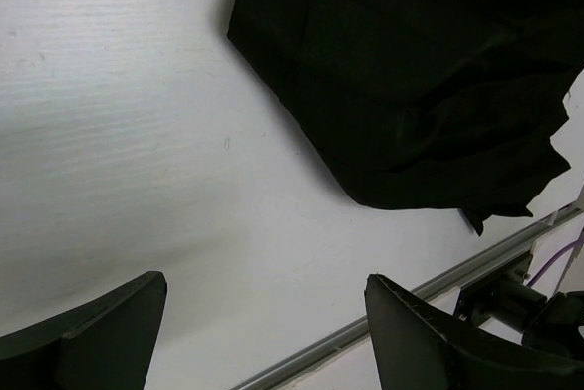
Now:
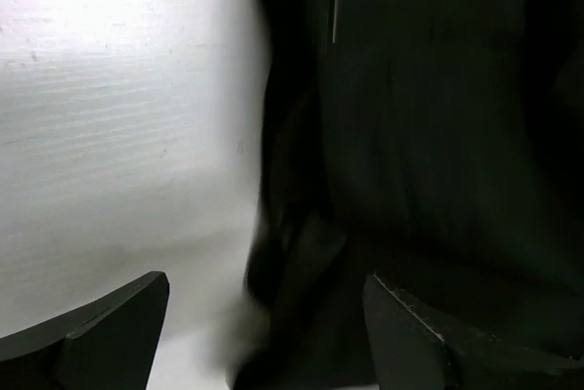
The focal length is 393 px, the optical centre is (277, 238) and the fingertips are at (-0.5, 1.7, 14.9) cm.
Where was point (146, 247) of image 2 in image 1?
[143, 248]
